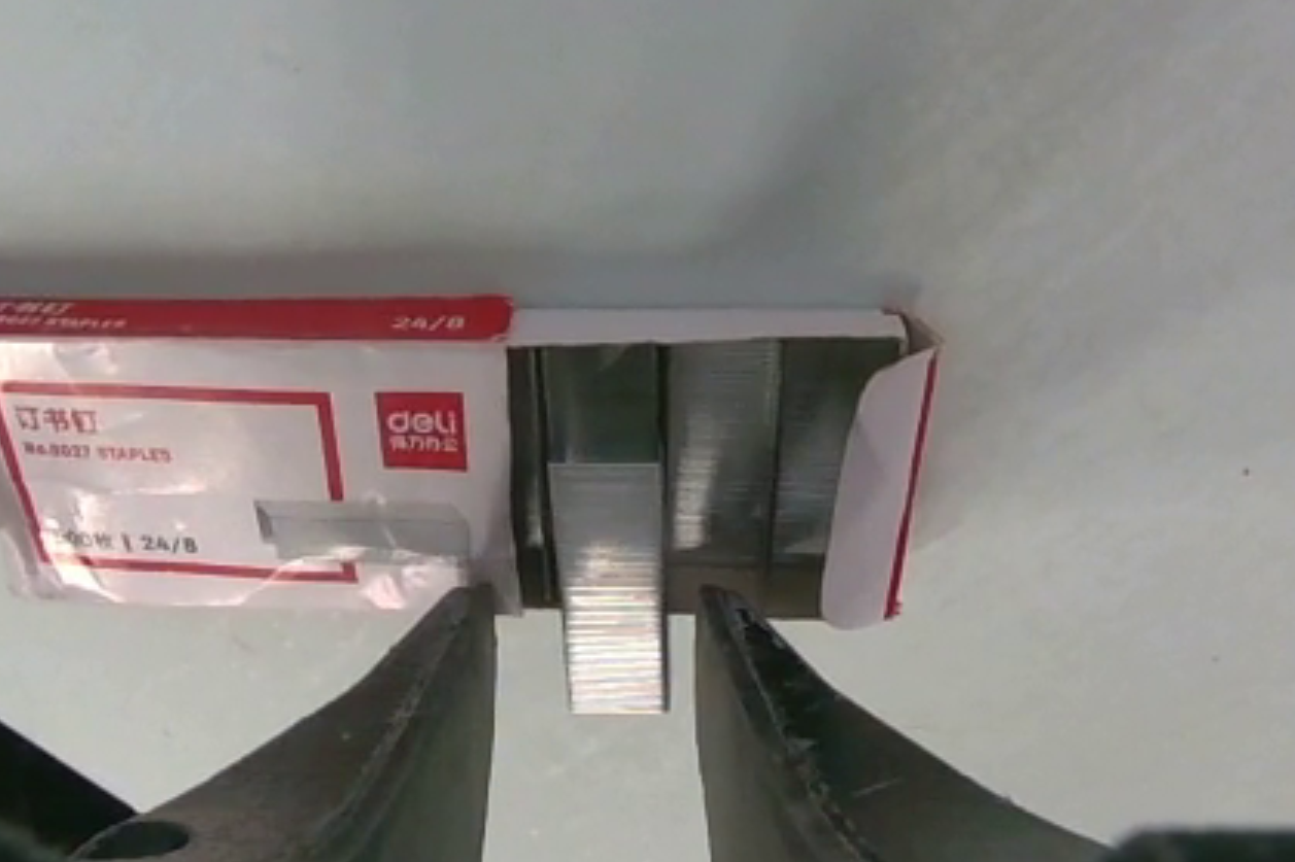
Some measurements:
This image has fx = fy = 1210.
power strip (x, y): not in this picture
